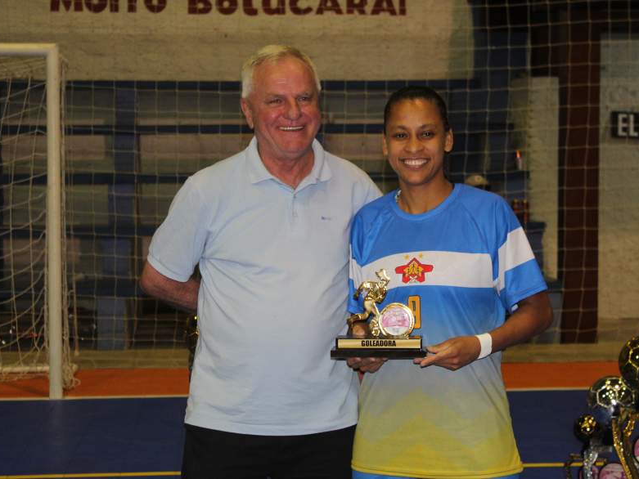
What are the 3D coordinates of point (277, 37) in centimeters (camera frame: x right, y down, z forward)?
(-41, -201, 949)

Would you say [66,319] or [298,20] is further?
[298,20]

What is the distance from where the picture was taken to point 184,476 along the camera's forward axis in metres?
2.50

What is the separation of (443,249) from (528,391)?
4.33 meters

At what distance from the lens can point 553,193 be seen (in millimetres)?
9575

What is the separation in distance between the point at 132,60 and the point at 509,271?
787 centimetres

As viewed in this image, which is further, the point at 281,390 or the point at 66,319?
the point at 66,319

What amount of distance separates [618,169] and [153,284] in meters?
8.25

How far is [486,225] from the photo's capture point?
2236 millimetres

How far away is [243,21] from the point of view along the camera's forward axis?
9.57 meters

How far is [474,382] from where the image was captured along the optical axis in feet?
7.34

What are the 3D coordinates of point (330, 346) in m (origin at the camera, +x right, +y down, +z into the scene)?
(0.03, 0.28, 2.46)

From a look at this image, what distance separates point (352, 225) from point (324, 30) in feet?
24.6

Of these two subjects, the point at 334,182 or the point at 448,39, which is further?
the point at 448,39

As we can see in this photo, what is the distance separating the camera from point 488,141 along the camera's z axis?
909 cm

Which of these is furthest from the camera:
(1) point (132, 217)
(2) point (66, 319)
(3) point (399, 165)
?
(1) point (132, 217)

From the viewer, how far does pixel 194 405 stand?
249cm

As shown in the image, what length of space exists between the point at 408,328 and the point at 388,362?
0.14 metres

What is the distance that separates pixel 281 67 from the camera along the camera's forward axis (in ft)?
7.89

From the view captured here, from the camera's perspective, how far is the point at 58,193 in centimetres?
620

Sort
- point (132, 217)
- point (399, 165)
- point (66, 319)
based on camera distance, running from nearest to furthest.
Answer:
point (399, 165) < point (66, 319) < point (132, 217)

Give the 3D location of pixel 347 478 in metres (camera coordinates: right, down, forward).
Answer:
(0.07, 0.62, 2.48)

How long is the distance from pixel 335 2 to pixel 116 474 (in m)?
6.30
